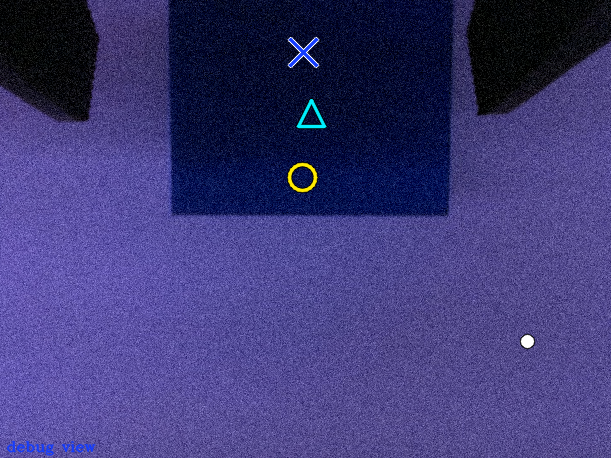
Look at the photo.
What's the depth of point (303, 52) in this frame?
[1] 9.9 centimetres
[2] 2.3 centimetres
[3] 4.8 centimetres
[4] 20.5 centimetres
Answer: [1] 9.9 centimetres
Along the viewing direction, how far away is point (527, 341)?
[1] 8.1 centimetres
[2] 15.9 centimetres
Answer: [2] 15.9 centimetres
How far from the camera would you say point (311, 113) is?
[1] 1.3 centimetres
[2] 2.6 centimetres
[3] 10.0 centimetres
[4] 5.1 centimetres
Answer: [3] 10.0 centimetres
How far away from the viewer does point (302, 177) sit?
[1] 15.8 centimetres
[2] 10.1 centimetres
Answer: [2] 10.1 centimetres
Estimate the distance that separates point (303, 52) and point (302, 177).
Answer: 2.1 centimetres
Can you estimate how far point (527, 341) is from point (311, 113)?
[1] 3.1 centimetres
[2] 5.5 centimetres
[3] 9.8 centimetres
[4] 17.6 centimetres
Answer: [3] 9.8 centimetres
